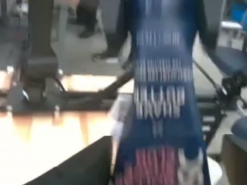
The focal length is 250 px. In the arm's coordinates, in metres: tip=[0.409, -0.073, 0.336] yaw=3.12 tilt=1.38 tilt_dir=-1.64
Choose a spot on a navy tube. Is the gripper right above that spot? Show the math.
Navy tube: pixel (162, 111)
Where the gripper would land: (171, 141)
Error right in the picture ≈ -0.010 m
Error up in the picture ≈ -0.011 m (as if seen from straight overhead; perspective puts the point's pixel above the landing spot)
Picture right, in the arm's axes = (cos(yaw), sin(yaw)) = (cos(3.12), sin(3.12)) = (-1.000, 0.022)
Picture up, in the arm's axes = (-sin(yaw), cos(yaw)) = (-0.022, -1.000)
Move = error right × picture right + error up × picture up = -0.010 × (-1.000, 0.022) + (-0.011) × (-0.022, -1.000) = (0.010, 0.011) m
New position = tip + move = (0.409, -0.073) + (0.010, 0.011) = (0.419, -0.062) m
Distance to move = √(0.010² + 0.011²) = 0.015 m
Lined up (within 0.02 m)? 0.015 < 0.02, so yes
